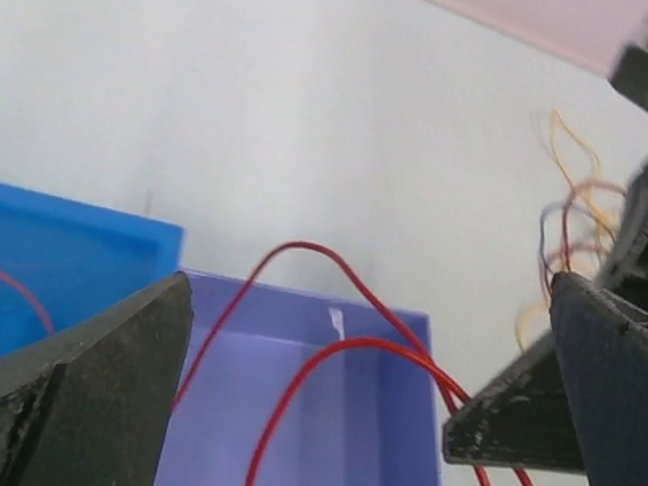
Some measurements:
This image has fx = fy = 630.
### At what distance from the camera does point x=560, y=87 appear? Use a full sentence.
The depth of point x=560, y=87 is 29.8in.

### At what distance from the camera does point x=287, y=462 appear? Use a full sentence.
The depth of point x=287, y=462 is 15.5in.

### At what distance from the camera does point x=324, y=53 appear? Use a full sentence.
The depth of point x=324, y=53 is 23.9in.

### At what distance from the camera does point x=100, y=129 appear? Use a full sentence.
The depth of point x=100, y=129 is 18.3in.

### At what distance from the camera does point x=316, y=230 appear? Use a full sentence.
The depth of point x=316, y=230 is 19.5in.

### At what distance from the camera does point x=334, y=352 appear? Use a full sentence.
The depth of point x=334, y=352 is 17.4in.

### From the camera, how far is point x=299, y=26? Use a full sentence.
The camera sees point x=299, y=26 at a depth of 24.1in.

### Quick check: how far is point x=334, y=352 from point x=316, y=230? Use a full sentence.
The vector from point x=334, y=352 to point x=316, y=230 has a length of 4.0in.

